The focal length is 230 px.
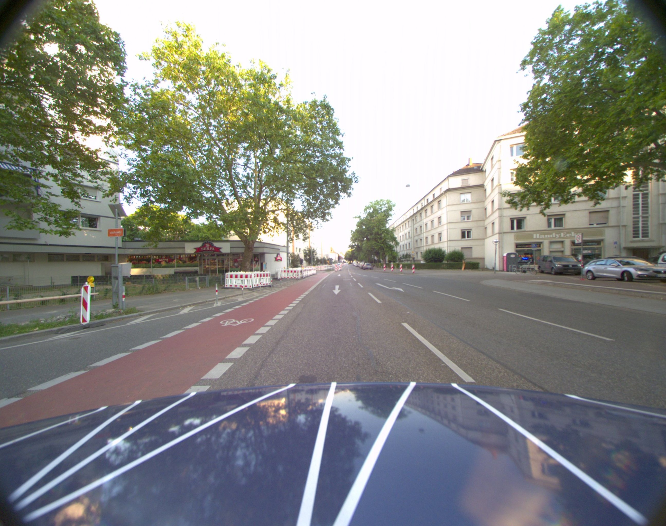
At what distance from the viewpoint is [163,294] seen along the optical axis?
540 inches

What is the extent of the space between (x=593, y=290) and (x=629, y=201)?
24200mm

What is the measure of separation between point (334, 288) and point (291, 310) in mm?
7048

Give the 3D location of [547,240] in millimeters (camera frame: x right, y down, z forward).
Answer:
(24977, -2950, 27359)

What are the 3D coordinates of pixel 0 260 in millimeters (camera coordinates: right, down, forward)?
(-24876, -410, 17421)

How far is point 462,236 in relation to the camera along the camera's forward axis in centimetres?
3895

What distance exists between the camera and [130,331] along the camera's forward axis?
6456mm

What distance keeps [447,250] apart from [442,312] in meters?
36.7

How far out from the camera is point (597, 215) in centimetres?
2577

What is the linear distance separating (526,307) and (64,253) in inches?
1204

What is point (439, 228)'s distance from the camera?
43.7 meters

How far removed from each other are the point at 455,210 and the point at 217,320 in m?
41.2

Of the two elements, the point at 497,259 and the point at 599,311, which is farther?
the point at 497,259

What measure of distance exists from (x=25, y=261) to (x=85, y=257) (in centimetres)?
350

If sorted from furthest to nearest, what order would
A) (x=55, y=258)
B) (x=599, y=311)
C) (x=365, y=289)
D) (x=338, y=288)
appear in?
(x=55, y=258), (x=338, y=288), (x=365, y=289), (x=599, y=311)

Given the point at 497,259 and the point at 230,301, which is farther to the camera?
the point at 497,259

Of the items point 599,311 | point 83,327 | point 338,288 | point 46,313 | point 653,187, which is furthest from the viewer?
point 653,187

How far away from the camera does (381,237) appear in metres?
54.3

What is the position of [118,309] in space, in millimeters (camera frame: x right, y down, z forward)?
(-7727, 1579, 8382)

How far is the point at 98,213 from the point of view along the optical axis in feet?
72.7

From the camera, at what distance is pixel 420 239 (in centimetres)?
5544

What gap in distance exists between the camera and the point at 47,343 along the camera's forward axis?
5.65 metres

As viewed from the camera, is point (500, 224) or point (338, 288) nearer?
point (338, 288)
